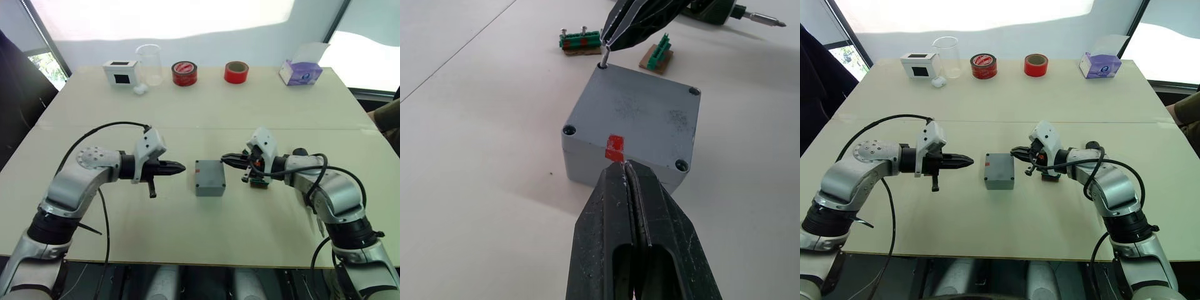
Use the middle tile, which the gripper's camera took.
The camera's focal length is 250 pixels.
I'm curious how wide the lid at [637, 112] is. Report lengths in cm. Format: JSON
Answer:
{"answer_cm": 7.3}
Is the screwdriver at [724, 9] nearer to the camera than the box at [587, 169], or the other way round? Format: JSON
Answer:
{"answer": "box"}
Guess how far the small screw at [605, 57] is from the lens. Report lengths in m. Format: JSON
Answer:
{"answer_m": 0.168}
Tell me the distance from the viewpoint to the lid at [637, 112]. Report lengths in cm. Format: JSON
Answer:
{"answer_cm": 14.9}
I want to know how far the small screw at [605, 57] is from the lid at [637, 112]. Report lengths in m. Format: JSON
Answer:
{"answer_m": 0.049}
